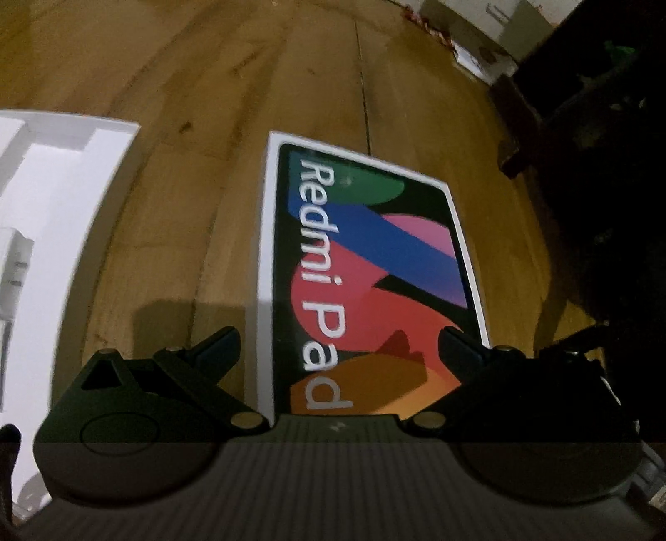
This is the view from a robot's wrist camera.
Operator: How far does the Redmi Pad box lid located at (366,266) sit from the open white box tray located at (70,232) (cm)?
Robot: 18.2 centimetres.
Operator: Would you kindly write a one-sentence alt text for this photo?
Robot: A Redmi Pad box lies on a wooden surface beyond a dark gripper, with part of a white tray at the left.
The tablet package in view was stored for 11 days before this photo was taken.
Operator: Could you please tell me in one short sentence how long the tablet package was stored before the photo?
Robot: It was stored for 11 days.
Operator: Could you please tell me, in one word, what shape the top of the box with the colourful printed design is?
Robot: Rectangular
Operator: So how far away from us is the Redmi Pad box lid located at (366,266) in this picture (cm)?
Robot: 19.4 centimetres.
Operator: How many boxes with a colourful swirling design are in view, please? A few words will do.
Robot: Just one box
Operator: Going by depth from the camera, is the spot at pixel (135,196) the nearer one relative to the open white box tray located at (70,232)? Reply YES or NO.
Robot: NO.
